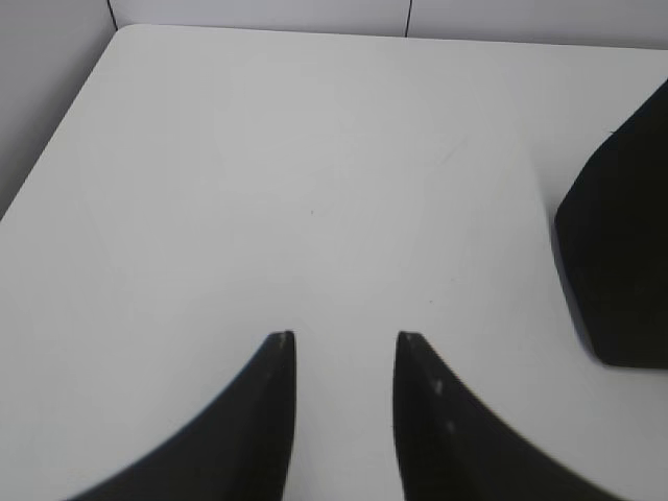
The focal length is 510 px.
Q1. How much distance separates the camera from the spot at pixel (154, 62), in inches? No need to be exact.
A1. 23

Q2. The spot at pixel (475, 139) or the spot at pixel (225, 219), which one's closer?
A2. spot at pixel (225, 219)

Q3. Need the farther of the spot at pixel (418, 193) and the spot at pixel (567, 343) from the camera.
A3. spot at pixel (418, 193)

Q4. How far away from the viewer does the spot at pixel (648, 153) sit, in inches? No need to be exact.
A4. 12

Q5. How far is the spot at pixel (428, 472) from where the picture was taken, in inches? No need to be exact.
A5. 3

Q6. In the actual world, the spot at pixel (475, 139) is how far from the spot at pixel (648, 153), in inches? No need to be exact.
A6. 8

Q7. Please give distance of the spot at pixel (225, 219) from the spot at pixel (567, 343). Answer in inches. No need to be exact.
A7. 11

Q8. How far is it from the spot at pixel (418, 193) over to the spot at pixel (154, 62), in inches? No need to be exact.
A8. 13

